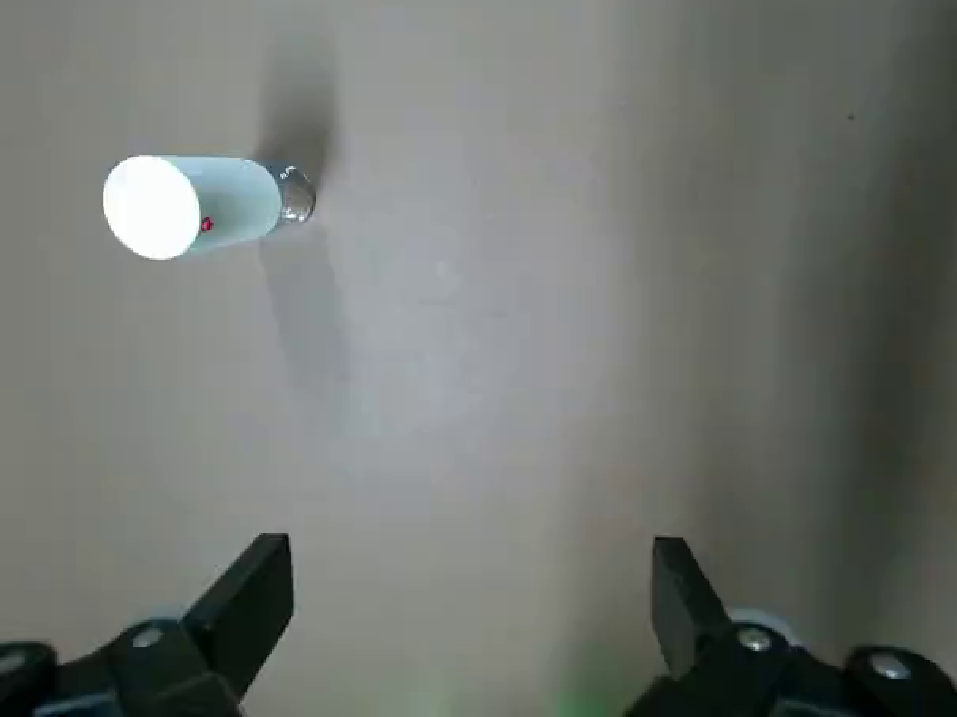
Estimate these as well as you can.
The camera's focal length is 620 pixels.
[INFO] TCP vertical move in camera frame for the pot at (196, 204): Up
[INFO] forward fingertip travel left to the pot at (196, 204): 20.5 centimeters
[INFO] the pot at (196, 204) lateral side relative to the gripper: Left
